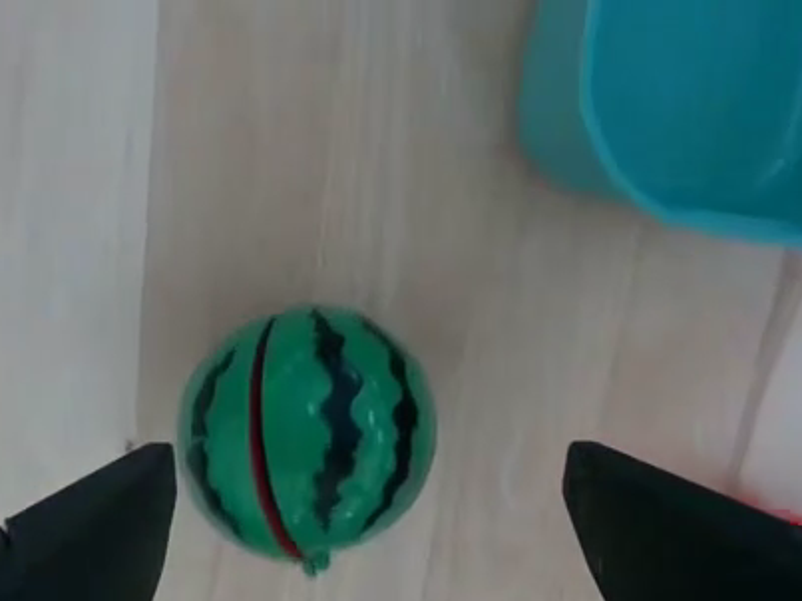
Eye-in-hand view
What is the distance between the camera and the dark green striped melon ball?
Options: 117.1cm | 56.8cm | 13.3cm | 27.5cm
13.3cm
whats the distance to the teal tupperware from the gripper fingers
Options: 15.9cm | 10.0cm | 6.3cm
15.9cm
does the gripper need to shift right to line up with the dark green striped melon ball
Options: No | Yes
No
